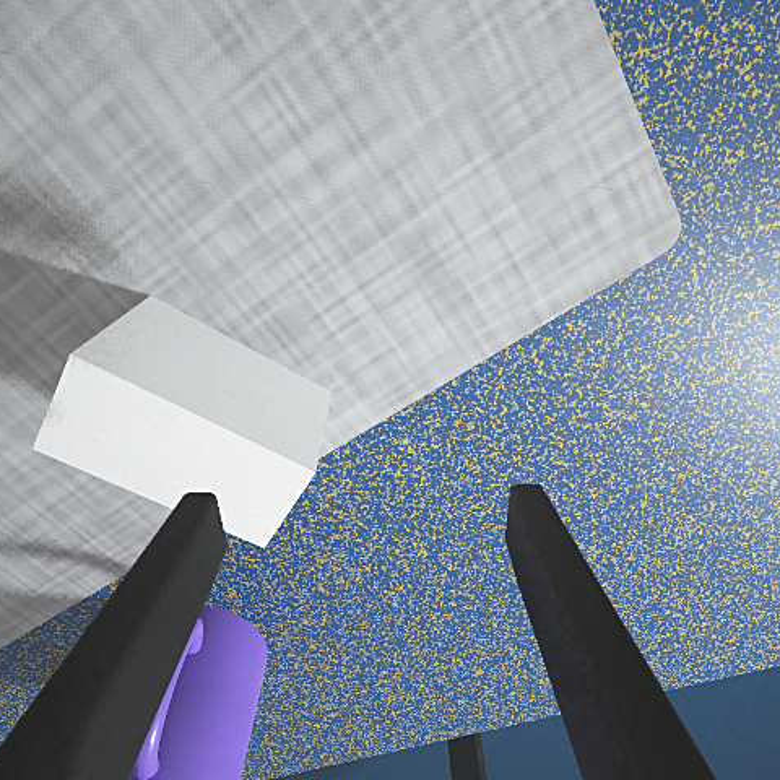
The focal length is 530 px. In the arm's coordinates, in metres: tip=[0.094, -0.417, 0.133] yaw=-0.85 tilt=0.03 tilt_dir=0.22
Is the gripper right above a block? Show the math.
Block: at (187, 418)
Where the gripper would land: (372, 364)
Offset right in the image ~ -0.063 m
Offset up in the image ~ 0.010 m, ignoring height (the point only appears below the landing spot because of the viewpoint)
Image right, in the arm's axes = (cos(yaw), sin(yaw)) = (cos(-0.85), sin(-0.85)) = (0.660, -0.751)
Image up, in the arm's axes = (-sin(yaw), cos(yaw)) = (0.751, 0.660)
Move = offset right * image right + offset up * image up = -0.063 * (0.660, -0.751) + 0.010 * (0.751, 0.660) = (-0.034, 0.054) m
Target = tip + move = (0.094, -0.417) + (-0.034, 0.054) = (0.060, -0.363) m
Distance to move = sqrt((-0.034)**2 + 0.054**2) = 0.064 m
Lined up (within 0.02 m)? 0.064 >= 0.02, so no
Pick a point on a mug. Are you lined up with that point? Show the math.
Mug: at (207, 704)
Where the gripper would land: (372, 364)
Offset right in the image ~ -0.091 m
Offset up in the image ~ -0.166 m
Image right, in the arm's axes = (cos(yaw), sin(yaw)) = (cos(-0.85), sin(-0.85)) = (0.660, -0.751)
Image up, in the arm's axes = (-sin(yaw), cos(yaw)) = (0.751, 0.660)
Move = offset right * image right + offset up * image up = -0.091 * (0.660, -0.751) + (-0.166) * (0.751, 0.660) = (-0.185, -0.041) m
Target = tip + move = (0.094, -0.417) + (-0.185, -0.041) = (-0.091, -0.458) m
Distance to move = sqrt((-0.185)**2 + (-0.041)**2) = 0.189 m
Lined up (within 0.02 m)? 0.189 >= 0.02, so no
